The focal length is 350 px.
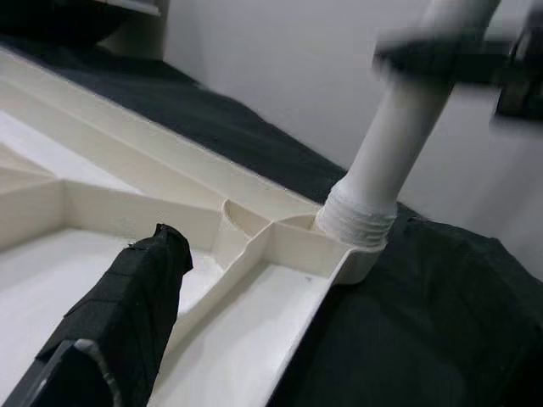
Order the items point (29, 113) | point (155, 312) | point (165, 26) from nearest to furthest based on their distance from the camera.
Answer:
point (155, 312), point (29, 113), point (165, 26)

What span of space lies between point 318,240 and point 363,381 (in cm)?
9.8

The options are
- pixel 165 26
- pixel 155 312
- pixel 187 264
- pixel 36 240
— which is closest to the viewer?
pixel 155 312

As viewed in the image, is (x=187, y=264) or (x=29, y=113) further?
(x=29, y=113)

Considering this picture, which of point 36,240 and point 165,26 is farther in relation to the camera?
point 165,26

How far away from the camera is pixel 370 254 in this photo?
25.7cm

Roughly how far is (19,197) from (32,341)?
8.8 centimetres

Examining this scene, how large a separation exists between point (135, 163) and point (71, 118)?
8.6 centimetres

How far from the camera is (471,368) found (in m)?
0.070

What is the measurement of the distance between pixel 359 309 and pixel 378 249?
0.048 metres

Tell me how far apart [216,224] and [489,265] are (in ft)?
0.631

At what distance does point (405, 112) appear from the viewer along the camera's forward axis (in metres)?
0.232

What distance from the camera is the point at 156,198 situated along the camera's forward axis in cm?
23.1

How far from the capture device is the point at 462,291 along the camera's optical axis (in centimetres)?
7.6

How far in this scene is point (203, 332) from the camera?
17.7 centimetres

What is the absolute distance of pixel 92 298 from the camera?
0.210ft

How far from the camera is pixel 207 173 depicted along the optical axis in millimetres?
309

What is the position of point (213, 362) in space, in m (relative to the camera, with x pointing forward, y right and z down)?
(0.164, -0.028, 0.075)

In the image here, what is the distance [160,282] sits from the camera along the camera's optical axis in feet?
0.267

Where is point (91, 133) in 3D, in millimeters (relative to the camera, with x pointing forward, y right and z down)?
(315, -166, -64)

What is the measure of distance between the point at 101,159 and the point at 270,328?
0.221 metres

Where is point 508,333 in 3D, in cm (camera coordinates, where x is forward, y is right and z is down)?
(6.3, 4.3, 2.4)

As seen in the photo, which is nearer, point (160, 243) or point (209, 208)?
point (160, 243)
